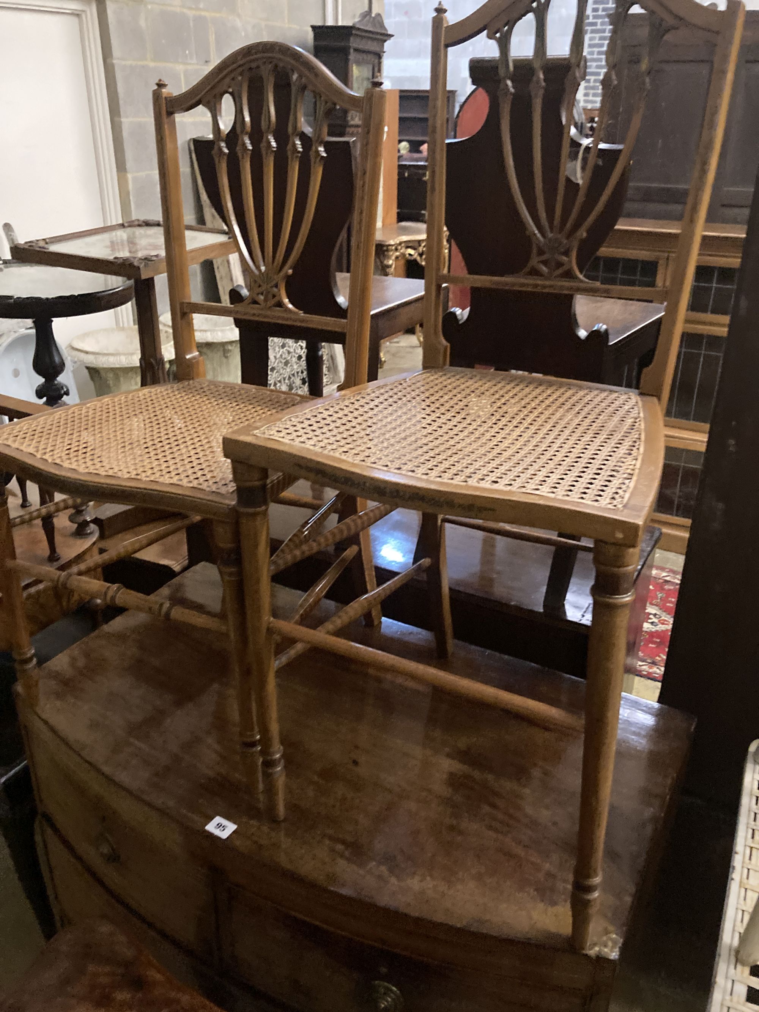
Q1. Roughly how far is the dark wood dining chair located at (510, 251) from the cane seat located at (481, 447) in the actual scene?
[a] 239cm
[b] 458cm
[c] 124cm
[d] 65cm
A1. [d]

Q2. Which one is more distant from the lens: the turned chair leg located at (599, 724) or the point at (39, 601)?
[a] the point at (39, 601)
[b] the turned chair leg located at (599, 724)
A2. [a]

Q3. Give the depth of the cane seat located at (481, 447) relative to the camera.
[a] 232cm
[b] 124cm
A3. [b]

